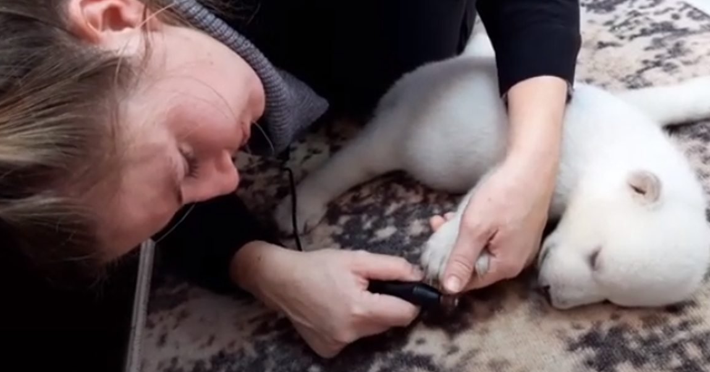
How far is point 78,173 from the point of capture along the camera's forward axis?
739 mm

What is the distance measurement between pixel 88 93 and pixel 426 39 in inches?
24.2

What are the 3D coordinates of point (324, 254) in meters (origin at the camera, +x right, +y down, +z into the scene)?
(-0.03, 0.07, 0.98)

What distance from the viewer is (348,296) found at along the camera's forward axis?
93 centimetres

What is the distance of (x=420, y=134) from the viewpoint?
1.08 meters

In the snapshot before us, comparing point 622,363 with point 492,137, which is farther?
point 492,137

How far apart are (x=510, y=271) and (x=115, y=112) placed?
393 millimetres

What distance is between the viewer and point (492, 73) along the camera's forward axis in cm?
107

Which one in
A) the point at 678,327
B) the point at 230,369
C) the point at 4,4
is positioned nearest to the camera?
the point at 4,4

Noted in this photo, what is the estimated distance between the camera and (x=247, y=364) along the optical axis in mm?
1017

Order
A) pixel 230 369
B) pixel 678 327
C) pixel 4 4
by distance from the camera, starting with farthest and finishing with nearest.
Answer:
pixel 230 369
pixel 678 327
pixel 4 4

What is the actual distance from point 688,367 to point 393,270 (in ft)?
0.93

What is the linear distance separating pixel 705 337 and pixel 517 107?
28 cm

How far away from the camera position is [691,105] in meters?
1.07

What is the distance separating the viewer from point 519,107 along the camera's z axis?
3.08ft

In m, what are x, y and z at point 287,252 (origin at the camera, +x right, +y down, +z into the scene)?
(-0.07, 0.07, 1.01)

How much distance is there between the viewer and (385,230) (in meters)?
1.08

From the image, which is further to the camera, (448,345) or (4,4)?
(448,345)

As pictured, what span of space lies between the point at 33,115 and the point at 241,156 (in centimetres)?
59

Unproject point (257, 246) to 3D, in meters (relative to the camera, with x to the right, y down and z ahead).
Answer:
(-0.11, 0.07, 1.04)

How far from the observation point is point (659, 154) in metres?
0.96

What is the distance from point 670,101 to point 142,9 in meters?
0.61
